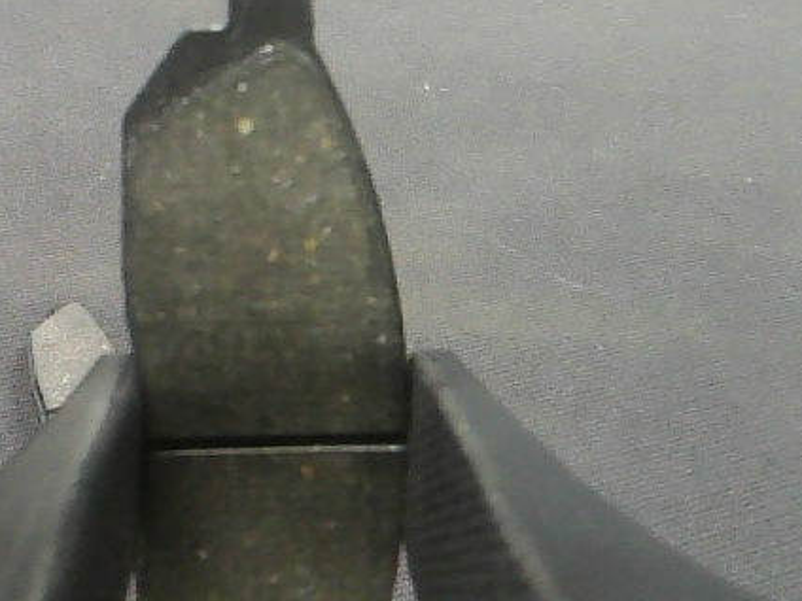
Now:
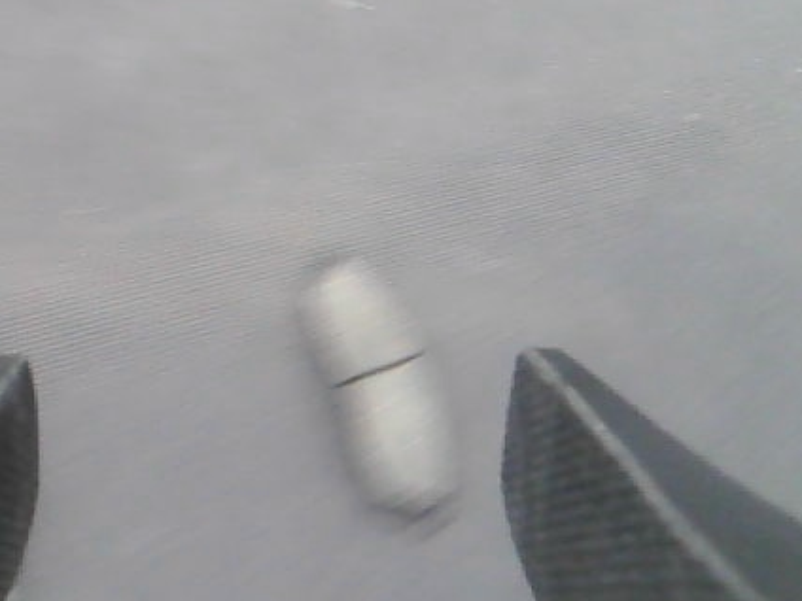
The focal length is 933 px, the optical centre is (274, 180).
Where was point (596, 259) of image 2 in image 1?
[675, 290]
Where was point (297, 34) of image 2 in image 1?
[377, 102]
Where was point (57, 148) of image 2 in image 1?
hidden
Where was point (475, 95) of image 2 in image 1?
[544, 154]
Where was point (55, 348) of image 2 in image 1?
hidden
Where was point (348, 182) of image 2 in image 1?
[433, 218]
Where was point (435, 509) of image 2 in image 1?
hidden
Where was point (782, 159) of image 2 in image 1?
out of view
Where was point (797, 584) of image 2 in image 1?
on the gripper
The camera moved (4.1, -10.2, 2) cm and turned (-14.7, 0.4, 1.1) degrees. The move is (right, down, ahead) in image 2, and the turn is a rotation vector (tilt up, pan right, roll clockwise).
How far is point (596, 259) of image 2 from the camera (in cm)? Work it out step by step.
Match in image 1: (675, 290)
Lens distortion: small
Corrected for the turn = (675, 290) rotated by (14.7, -0.4, -1.1) degrees = (669, 42)
Disparity in y = 42 - 259 = -217 px
Pixels from centre = 42 - 180 = -138 px
Depth = (focal length * move down - pixels from centre * move ahead) / disparity = (933 * (-10.2) - (-138) * 2) / (-217) = (-9516.6 - (-276)) / (-217) = -9240.6 / (-217) = 42.6 cm
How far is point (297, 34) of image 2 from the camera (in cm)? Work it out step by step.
Match in image 1: (377, 102)
Lens distortion: small
Corrected for the turn = (377, 102) rotated by (14.7, -0.4, -1.1) degrees = (372, -152)
Disparity in y = -152 - 34 = -186 px
Pixels from centre = -152 - 180 = -332 px
Depth = (focal length * move down - pixels from centre * move ahead) / disparity = (933 * (-10.2) - (-332) * 2) / (-186) = (-9516.6 - (-664)) / (-186) = -8852.6 / (-186) = 47.6 cm
